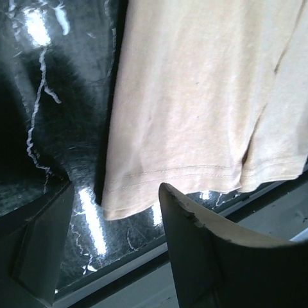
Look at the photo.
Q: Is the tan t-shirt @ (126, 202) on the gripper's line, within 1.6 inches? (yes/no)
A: Yes.
